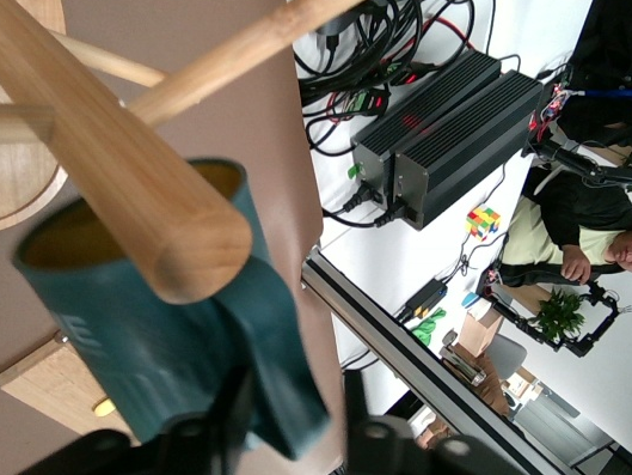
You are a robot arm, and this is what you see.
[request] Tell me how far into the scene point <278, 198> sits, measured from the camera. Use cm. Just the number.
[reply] 56.3
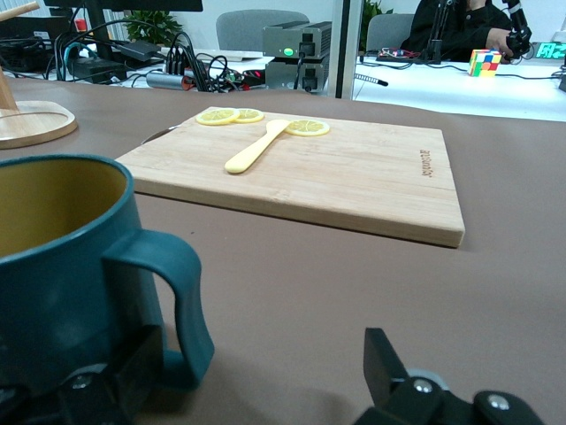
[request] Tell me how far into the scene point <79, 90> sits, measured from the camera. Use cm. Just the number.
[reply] 69.3
